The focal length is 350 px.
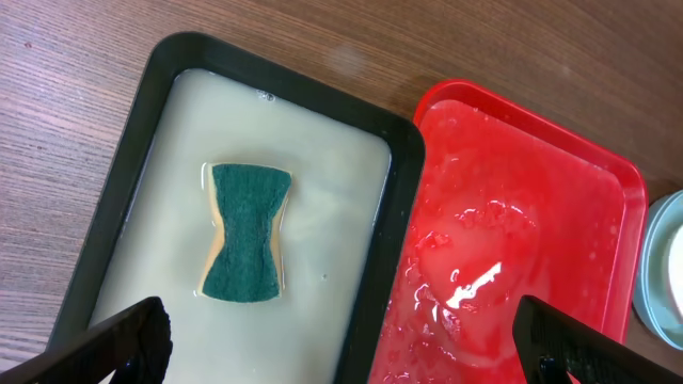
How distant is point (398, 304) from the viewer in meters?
0.286

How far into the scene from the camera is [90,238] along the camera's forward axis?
18.3 centimetres

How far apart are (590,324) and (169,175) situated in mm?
425

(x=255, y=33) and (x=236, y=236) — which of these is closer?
(x=236, y=236)

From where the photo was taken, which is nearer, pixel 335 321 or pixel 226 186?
pixel 226 186

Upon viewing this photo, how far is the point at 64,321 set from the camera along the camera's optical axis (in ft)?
0.607

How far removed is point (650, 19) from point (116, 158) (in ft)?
1.856

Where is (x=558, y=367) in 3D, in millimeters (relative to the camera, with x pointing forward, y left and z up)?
(78, -49, -40)

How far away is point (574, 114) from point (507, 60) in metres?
0.100

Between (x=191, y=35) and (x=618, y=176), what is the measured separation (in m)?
0.431

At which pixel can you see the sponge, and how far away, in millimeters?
(248,245), 220 millimeters

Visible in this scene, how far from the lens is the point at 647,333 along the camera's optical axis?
1.280ft

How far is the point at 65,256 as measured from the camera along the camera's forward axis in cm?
21.3

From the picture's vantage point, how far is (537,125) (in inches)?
12.85

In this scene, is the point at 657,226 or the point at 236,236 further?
the point at 657,226

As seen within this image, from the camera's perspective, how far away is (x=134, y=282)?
0.729ft

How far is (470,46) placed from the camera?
319 mm

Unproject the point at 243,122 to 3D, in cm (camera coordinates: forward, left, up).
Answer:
(24.7, 7.0, 5.0)
